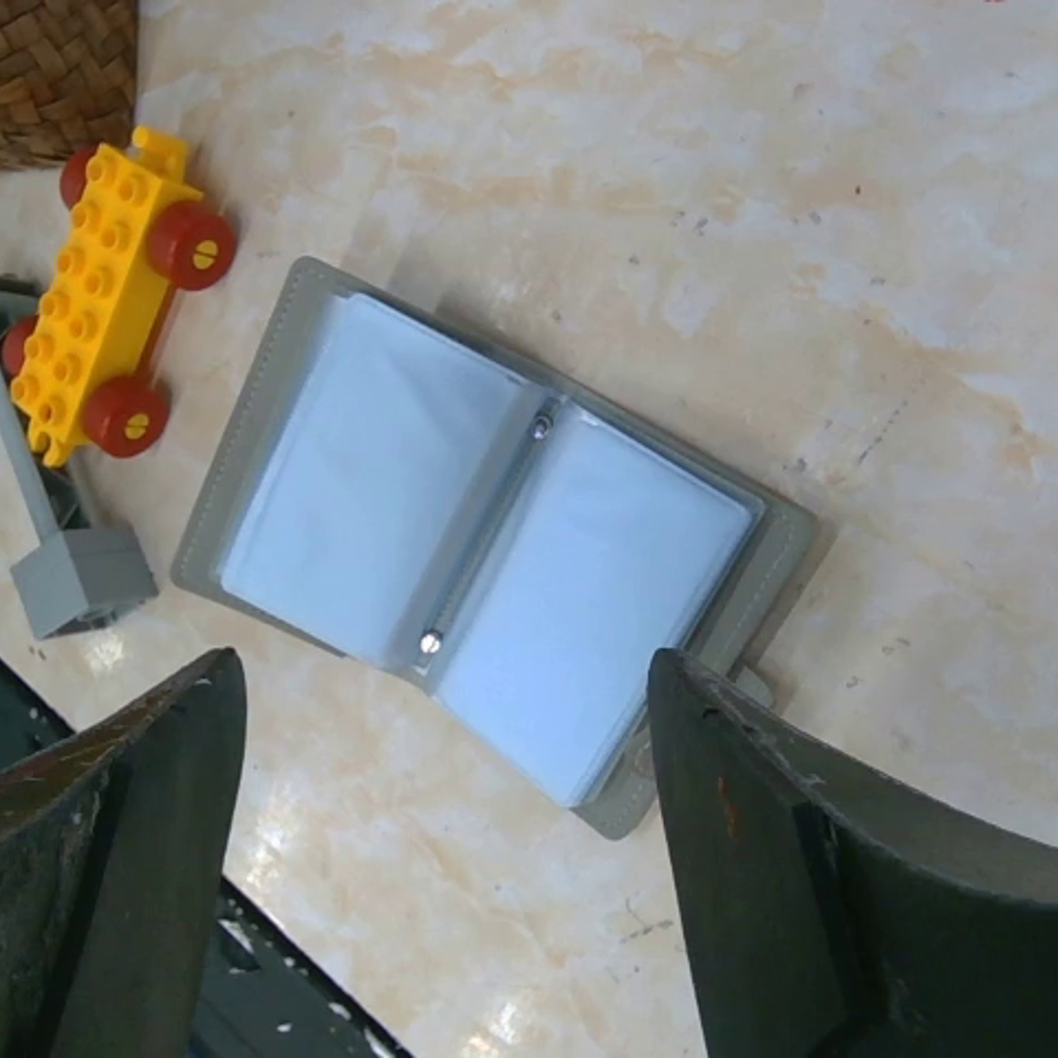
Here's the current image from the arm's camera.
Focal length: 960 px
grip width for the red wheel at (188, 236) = 2.6 centimetres
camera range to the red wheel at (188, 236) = 30.2 centimetres
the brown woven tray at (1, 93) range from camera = 30.5 centimetres
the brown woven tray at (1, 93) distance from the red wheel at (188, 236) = 7.8 centimetres
